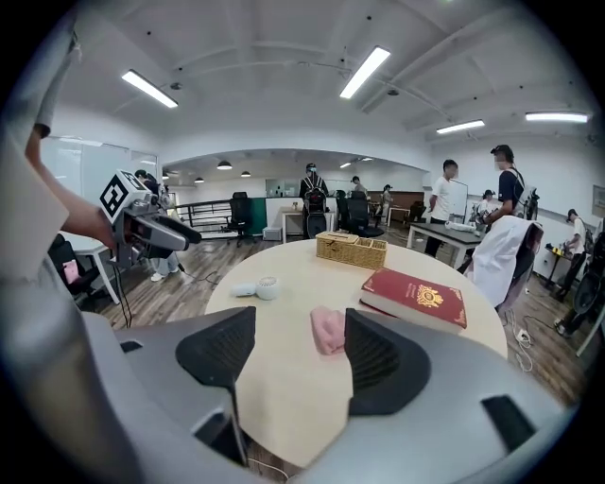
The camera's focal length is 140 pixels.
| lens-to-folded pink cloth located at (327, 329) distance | 0.26 m. |
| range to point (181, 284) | 1.59 m. |
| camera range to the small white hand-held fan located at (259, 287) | 0.39 m. |
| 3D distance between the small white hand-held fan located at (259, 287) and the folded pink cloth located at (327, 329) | 0.22 m. |
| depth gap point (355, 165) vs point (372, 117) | 2.00 m. |
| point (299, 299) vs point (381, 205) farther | Point (381, 205). |
